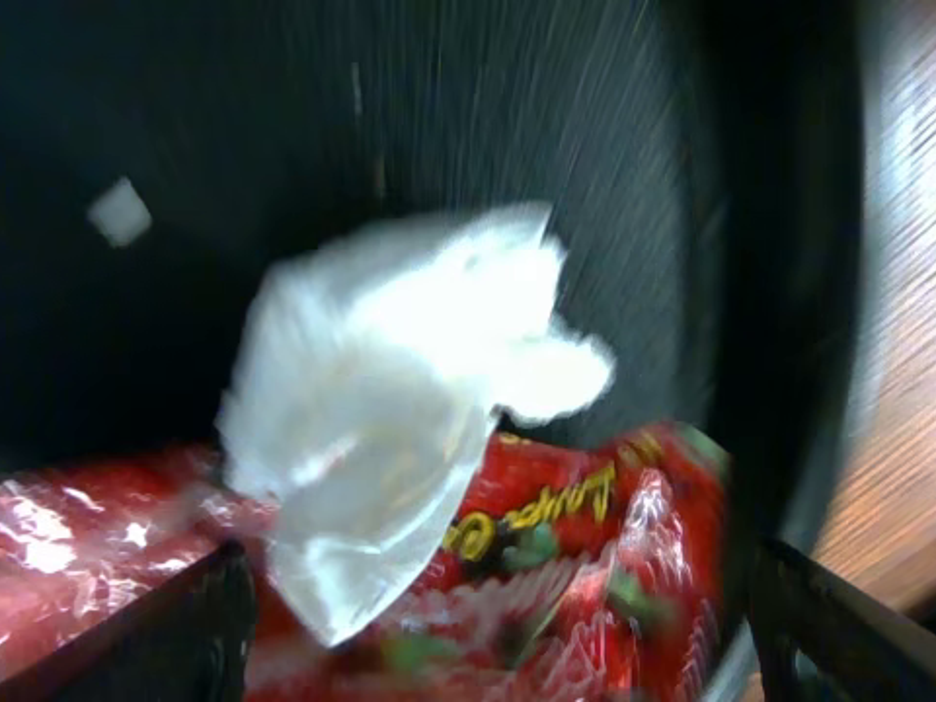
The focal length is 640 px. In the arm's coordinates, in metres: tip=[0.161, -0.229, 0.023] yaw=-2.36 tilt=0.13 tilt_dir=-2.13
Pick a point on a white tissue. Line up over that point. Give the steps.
White tissue: pixel (390, 429)
Going straight down, the gripper lands at: (496, 549)
Offset right in the picture ≈ -0.015 m
Offset up in the picture ≈ 0.022 m
Picture right, in the arm's axes = (cos(yaw), sin(yaw)) = (cos(-2.36), sin(-2.36)) = (-0.710, -0.704)
Picture up, in the arm's axes = (-sin(yaw), cos(yaw)) = (0.704, -0.710)
Move = offset right × picture right + offset up × picture up = -0.015 × (-0.710, -0.704) + 0.022 × (0.704, -0.710) = (0.026, -0.005) m
Target = tip + move = (0.161, -0.229) + (0.026, -0.005) = (0.187, -0.234) m
Length of the move = √(0.026² + (-0.005)²) = 0.026 m
Lined up already (within 0.02 m)? 0.026 ≥ 0.02, so no
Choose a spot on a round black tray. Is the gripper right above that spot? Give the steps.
Round black tray: pixel (174, 117)
Going straight down, the gripper lands at: (496, 549)
Offset right in the picture ≈ -0.045 m
Offset up in the picture ≈ 0.063 m
Picture right, in the arm's axes = (cos(yaw), sin(yaw)) = (cos(-2.36), sin(-2.36)) = (-0.710, -0.704)
Picture up, in the arm's axes = (-sin(yaw), cos(yaw)) = (0.704, -0.710)
Move = offset right × picture right + offset up × picture up = -0.045 × (-0.710, -0.704) + 0.063 × (0.704, -0.710) = (0.076, -0.013) m
Target = tip + move = (0.161, -0.229) + (0.076, -0.013) = (0.237, -0.242) m
Length of the move = √(0.076² + (-0.013)²) = 0.077 m
Lined up (within 0.02 m)? 0.077 ≥ 0.02, so no
